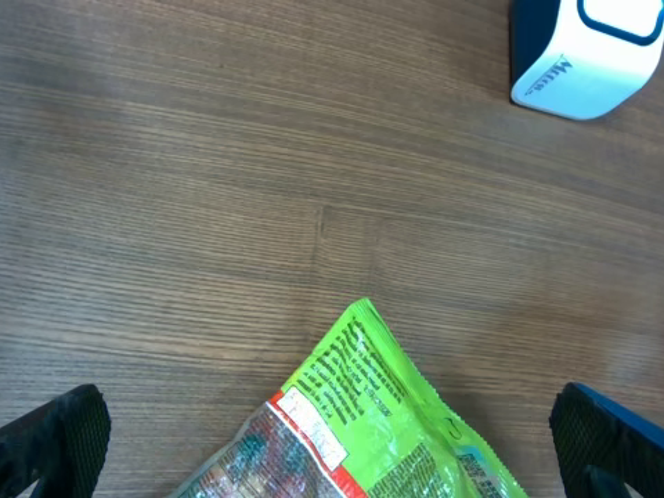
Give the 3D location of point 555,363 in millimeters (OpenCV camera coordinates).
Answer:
(151, 77, 301)

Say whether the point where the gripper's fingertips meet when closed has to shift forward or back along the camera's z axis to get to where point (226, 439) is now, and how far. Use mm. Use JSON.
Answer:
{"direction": "forward", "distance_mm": 134}

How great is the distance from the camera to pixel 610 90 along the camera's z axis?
1.039 feet

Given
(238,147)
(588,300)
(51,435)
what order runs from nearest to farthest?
1. (51,435)
2. (238,147)
3. (588,300)

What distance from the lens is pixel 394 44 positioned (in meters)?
0.31

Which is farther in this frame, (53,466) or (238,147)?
(238,147)

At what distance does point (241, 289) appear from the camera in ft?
0.81

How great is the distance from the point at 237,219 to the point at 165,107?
76mm

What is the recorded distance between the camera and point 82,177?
23.4 cm

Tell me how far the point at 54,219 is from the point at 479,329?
0.25 metres

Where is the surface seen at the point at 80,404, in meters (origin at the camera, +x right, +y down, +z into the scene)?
(-0.048, 0.030, 0.086)

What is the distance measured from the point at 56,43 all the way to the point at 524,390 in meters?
0.35

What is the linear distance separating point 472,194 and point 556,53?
0.10m

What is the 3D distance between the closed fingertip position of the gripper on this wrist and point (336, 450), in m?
0.14

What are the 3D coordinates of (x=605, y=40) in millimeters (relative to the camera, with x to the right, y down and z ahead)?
(177, -135, 288)

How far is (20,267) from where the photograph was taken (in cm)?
21.7

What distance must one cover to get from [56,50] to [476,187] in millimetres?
267

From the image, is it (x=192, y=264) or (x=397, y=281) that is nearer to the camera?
(x=192, y=264)

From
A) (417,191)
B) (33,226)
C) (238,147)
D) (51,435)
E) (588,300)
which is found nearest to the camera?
(51,435)

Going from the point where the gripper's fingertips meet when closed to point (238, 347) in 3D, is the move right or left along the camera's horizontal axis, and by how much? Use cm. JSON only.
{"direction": "left", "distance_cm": 4.9}

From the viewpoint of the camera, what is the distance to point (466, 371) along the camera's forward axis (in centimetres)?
27.9

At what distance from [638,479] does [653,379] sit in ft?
1.06

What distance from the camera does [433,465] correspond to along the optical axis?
0.23 meters

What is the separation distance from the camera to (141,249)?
0.773 feet

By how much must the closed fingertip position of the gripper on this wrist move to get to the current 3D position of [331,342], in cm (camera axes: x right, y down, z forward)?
(0.0, 1.4, 13.7)

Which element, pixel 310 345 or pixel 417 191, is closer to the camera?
pixel 310 345

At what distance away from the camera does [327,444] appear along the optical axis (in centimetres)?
22.0
